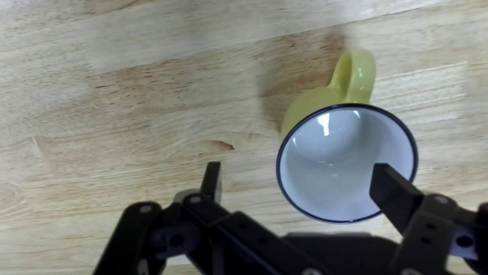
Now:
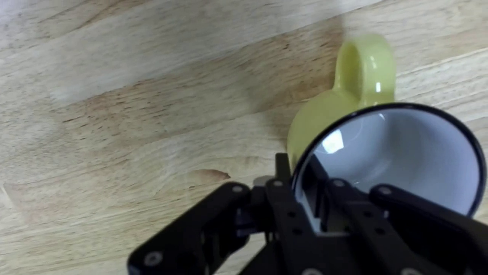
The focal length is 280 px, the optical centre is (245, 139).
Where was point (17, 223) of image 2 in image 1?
[43, 171]
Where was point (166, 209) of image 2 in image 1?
[175, 171]
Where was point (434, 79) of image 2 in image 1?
[407, 85]
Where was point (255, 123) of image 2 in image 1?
[260, 105]
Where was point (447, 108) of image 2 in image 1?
[414, 110]
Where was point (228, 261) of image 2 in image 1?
moved
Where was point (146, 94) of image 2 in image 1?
[171, 72]
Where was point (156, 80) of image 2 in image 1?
[181, 60]
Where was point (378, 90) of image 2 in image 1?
[360, 90]
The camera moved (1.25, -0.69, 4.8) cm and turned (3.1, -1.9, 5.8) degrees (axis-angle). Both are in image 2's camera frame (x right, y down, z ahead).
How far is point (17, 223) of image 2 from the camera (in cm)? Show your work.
In image 1: (43, 171)
Lens distortion: small
With the camera's turn undone = (43, 171) rotated by (-3.1, 1.9, -5.8) degrees = (60, 205)
Shift in x = 60 − 17 = 43 px
Pixels from centre = 60 − 245 = -185 px
Depth = (focal length × move right − pixels from centre × move ahead) ÷ shift = (280 × 1.25 − (-185) × 4.8) ÷ 43 = (350 − (-888)) ÷ 43 = 1238 ÷ 43 = 28.8 cm
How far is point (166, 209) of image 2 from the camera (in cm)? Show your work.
In image 1: (175, 171)
Lens distortion: small
With the camera's turn undone = (175, 171) rotated by (-3.1, 1.9, -5.8) degrees = (189, 193)
Shift in x = 189 − 166 = 23 px
Pixels from centre = 189 − 245 = -56 px
Depth = (focal length × move right − pixels from centre × move ahead) ÷ shift = (280 × 1.25 − (-56) × 4.8) ÷ 23 = (350 − (-268.8)) ÷ 23 = 618.8 ÷ 23 = 26.9 cm
